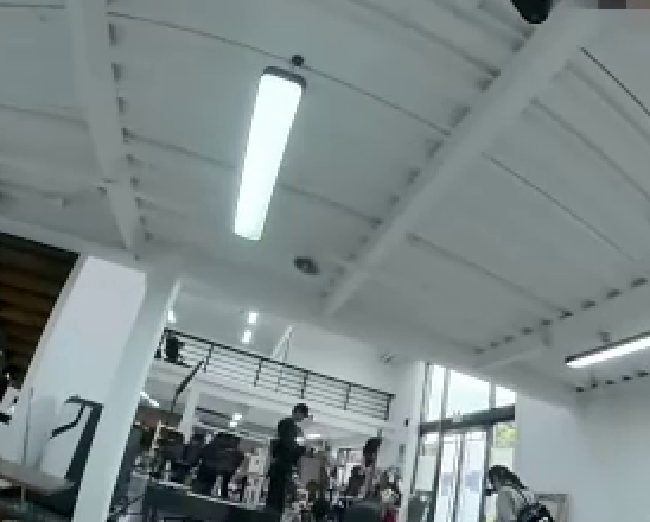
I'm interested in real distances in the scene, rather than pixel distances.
Calculate the distance from pixel (141, 328) to pixel (224, 191). Roughly is fine. 5 ft
Along the viewing direction, how far away is pixel (141, 328)? Roughly is fine. 10 ft
Which is nearer to us in this shot, pixel (72, 442) or pixel (532, 167)? Pixel (532, 167)
